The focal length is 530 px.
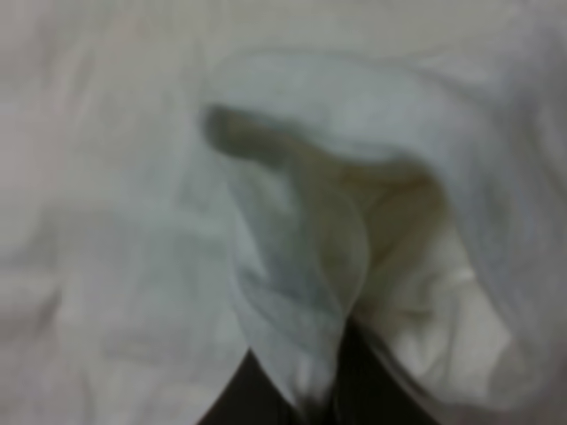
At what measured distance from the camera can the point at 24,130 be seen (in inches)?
6.88

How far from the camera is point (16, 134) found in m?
0.175

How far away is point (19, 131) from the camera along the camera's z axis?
0.574 feet

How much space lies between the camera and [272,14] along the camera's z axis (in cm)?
16.7

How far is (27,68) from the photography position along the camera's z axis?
0.177 meters

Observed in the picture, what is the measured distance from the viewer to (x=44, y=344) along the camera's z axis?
6.82 inches

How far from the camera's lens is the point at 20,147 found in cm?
17.4
